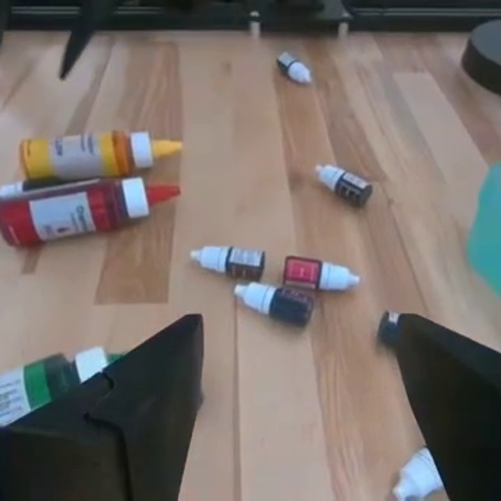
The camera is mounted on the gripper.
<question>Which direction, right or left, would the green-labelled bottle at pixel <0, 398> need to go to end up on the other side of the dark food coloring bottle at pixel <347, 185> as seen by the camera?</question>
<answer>right</answer>
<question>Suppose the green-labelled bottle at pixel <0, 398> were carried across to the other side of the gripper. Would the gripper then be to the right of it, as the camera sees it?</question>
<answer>no</answer>
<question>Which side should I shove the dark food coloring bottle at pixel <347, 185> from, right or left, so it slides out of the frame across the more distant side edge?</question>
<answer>right</answer>
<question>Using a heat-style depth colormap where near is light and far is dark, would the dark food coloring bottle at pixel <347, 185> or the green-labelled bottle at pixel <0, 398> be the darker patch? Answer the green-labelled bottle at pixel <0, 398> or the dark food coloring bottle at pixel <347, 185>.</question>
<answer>the dark food coloring bottle</answer>
